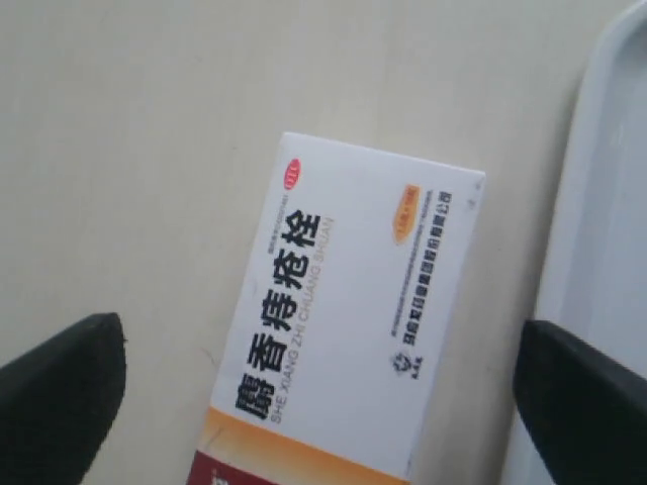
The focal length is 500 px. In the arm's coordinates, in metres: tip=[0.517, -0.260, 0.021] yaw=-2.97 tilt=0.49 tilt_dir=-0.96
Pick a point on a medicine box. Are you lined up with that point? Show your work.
Medicine box: pixel (344, 334)
Spot straight below the gripper: (336, 345)
Gap right in the image ≈ 0.002 m
Gap up in the image ≈ 0.003 m
Image right, in the arm's axes = (cos(yaw), sin(yaw)) = (cos(-2.97), sin(-2.97)) = (-0.985, -0.171)
Image up, in the arm's axes = (-sin(yaw), cos(yaw)) = (0.171, -0.985)
Move = gap right * image right + gap up * image up = 0.002 * (-0.985, -0.171) + 0.003 * (0.171, -0.985) = (-0.001, -0.003) m
New position = tip + move = (0.517, -0.260) + (-0.001, -0.003) = (0.516, -0.263) m
Length of the move = sqrt((-0.001)^2 + (-0.003)^2) = 0.003 m
Lined up (within 0.02 m)? 0.003 < 0.02, so yes
